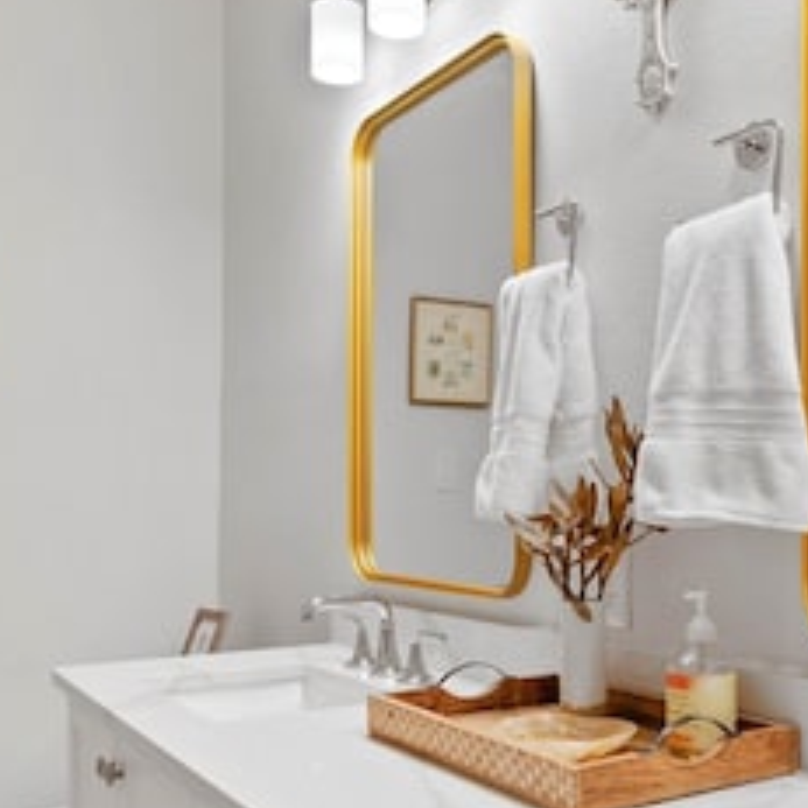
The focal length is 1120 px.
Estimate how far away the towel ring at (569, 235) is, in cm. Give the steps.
Opposite edges: (540, 209), (578, 272)
Real span ≈ 10.3 cm
Span in the image = √((578 − 540)² + (272 − 209)²) = 74 px
Distance from the camera = focal length × real span / span in the image = 1120 × 10.3 / 74 = 155.9 cm
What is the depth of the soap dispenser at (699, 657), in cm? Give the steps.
Opposite edges: (700, 590), (700, 723)
Real span ≈ 14.2 cm
Span in the image = 723 − 590 = 133 px
Distance from the camera = focal length × real span / span in the image = 1120 × 14.2 / 133 = 119.6 cm
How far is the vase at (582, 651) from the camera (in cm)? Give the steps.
Opposite edges: (583, 609), (582, 712)
Real span ≈ 12.6 cm
Span in the image = √((583 − 582)² + (712 − 609)²) = 103 px
Distance from the camera = focal length × real span / span in the image = 1120 × 12.6 / 103 = 137.0 cm
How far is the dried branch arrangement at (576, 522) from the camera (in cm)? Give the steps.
Opposite edges: (615, 398), (584, 620)
Real span ≈ 27.4 cm
Span in the image = √((615 − 584)² + (620 − 398)²) = 224 px
Distance from the camera = focal length × real span / span in the image = 1120 × 27.4 / 224 = 137.0 cm
